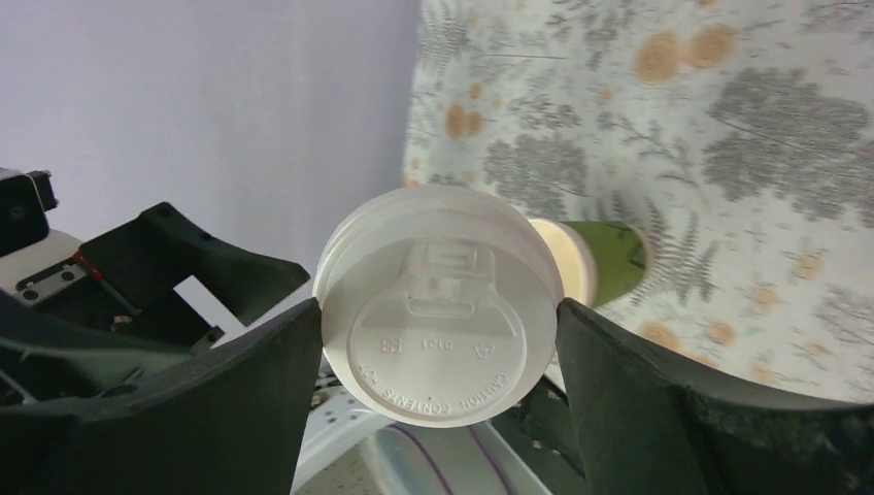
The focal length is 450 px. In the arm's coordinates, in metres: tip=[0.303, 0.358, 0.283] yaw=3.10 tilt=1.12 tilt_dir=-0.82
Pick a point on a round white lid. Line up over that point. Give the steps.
Round white lid: pixel (438, 309)
Going straight down, the gripper lands at: (438, 307)
Error right in the picture ≈ 0.011 m
Error up in the picture ≈ 0.003 m
Picture right, in the arm's axes = (cos(yaw), sin(yaw)) = (cos(3.10), sin(3.10)) = (-0.999, 0.042)
Picture up, in the arm's axes = (-sin(yaw), cos(yaw)) = (-0.042, -0.999)
Move = error right × picture right + error up × picture up = 0.011 × (-0.999, 0.042) + 0.003 × (-0.042, -0.999) = (-0.011, -0.003) m
Goal = tip + move = (0.303, 0.358) + (-0.011, -0.003) = (0.292, 0.355) m
Length of the move = √((-0.011)² + (-0.003)²) = 0.011 m
Lined up to begin with (within 0.02 m)? 0.011 < 0.02, so yes
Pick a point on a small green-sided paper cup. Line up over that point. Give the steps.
Small green-sided paper cup: pixel (602, 255)
Going straight down, the gripper lands at: (438, 307)
Error right in the picture ≈ -0.080 m (measured parallel to the ground, though from here the point appears right of the landing spot)
Error up in the picture ≈ -0.017 m (measured parallel to the ground, though from here the point appears above the landing spot)
Picture right, in the arm's axes = (cos(yaw), sin(yaw)) = (cos(3.10), sin(3.10)) = (-0.999, 0.042)
Picture up, in the arm's axes = (-sin(yaw), cos(yaw)) = (-0.042, -0.999)
Move = error right × picture right + error up × picture up = -0.080 × (-0.999, 0.042) + (-0.017) × (-0.042, -0.999) = (0.081, 0.014) m
Goal = tip + move = (0.303, 0.358) + (0.081, 0.014) = (0.384, 0.372) m
Length of the move = √(0.081² + 0.014²) = 0.082 m
Lined up to begin with (within 0.02 m)? 0.082 ≥ 0.02, so no
